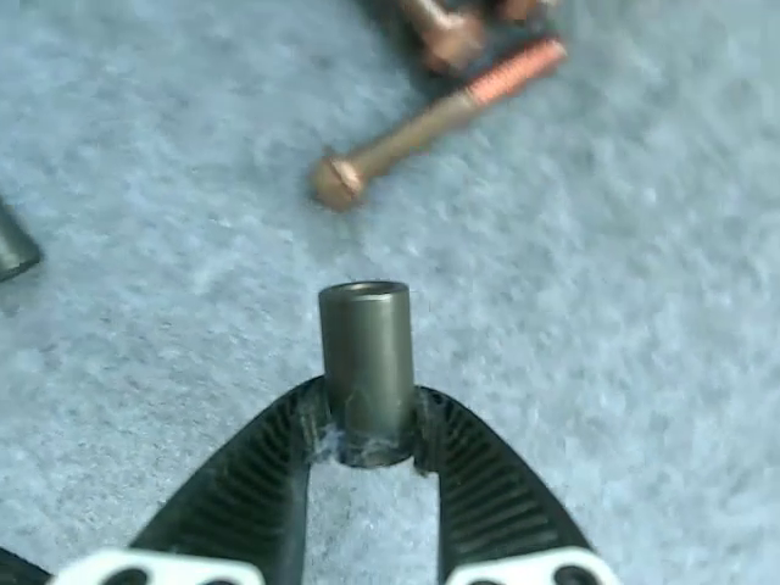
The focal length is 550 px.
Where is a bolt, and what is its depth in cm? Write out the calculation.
Location: (339, 177)
Edges: (317, 195), (540, 42)
Span in pixels = √((540 − 317)² + (195 − 42)²) = 270 px
Physical span ≈ 7.2 cm
Depth = focal length × physical span ÷ span in pixels = 550 × 7.2 ÷ 270 = 14.7 cm
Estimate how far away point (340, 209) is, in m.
0.152
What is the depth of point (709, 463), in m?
0.189
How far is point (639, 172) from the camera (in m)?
0.160
